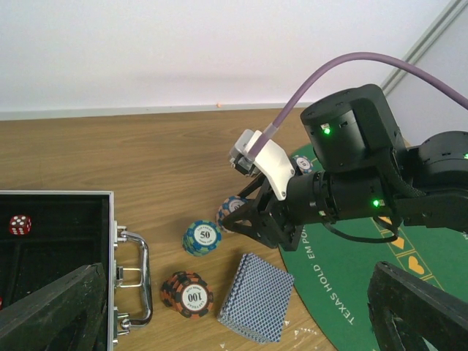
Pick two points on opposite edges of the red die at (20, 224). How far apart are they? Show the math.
Physical size ≈ 2.1 cm
Endpoints: (20, 215), (20, 235)
Size in the image = 235 - 215 = 20 px
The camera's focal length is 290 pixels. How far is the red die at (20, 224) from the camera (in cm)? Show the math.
Depth = focal length × physical size / size in the image = 290 × 2.1 / 20 = 30.4 cm
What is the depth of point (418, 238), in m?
0.524
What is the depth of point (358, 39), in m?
0.629
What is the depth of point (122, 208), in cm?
37.2
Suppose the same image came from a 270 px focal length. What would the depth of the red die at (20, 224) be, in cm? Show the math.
Depth = focal length × physical size / size in the image = 270 × 2.1 / 20 = 28.4 cm
